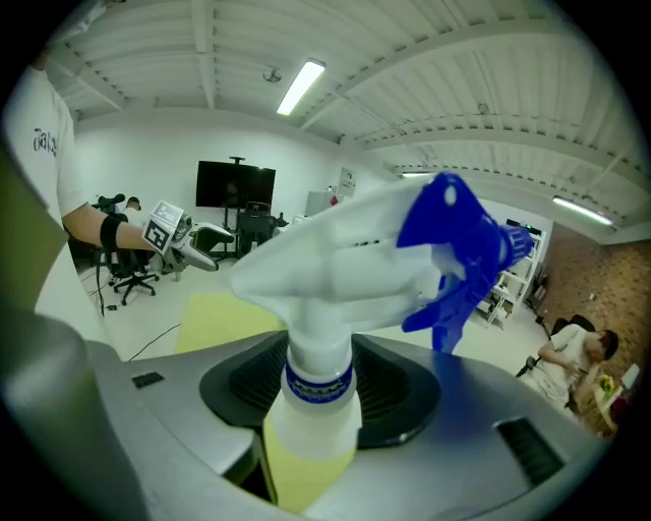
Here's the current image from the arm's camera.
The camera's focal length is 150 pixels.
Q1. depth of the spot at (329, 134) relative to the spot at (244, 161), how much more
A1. 0.45 metres.

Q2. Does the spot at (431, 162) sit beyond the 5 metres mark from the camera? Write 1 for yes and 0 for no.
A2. 0

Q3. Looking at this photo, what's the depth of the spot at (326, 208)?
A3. 2.71 metres.

